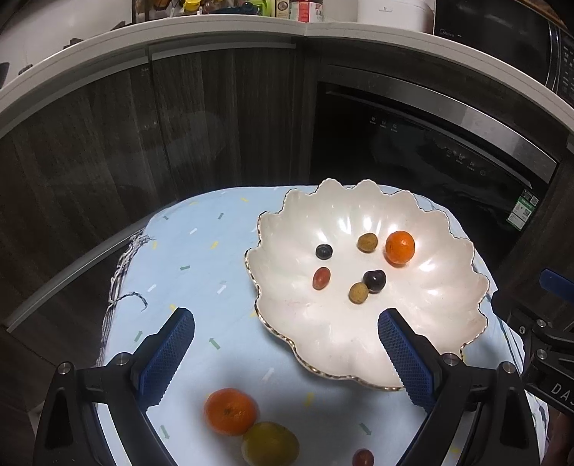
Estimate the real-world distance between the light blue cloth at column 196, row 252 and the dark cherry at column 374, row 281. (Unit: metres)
0.239 m
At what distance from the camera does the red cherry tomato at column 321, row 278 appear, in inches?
10.6 in
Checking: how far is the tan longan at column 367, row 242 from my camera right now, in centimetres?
30.7 cm
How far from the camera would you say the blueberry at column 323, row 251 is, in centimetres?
30.3 cm
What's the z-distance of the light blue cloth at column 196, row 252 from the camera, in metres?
0.316 m
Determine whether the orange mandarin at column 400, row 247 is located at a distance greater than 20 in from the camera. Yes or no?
no
